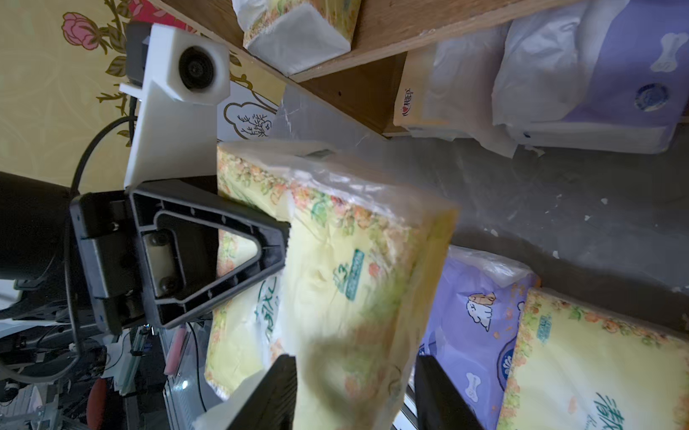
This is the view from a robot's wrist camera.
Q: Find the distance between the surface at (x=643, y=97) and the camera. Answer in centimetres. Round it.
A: I'd estimate 17 centimetres.
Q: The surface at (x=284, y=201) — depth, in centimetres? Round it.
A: About 11 centimetres.
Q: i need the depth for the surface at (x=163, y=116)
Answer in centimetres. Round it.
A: About 15 centimetres.
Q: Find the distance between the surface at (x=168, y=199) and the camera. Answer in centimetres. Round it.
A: Approximately 13 centimetres.
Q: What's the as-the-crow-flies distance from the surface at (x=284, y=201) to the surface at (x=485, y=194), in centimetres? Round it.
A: Approximately 26 centimetres.
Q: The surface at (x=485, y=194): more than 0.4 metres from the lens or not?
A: no
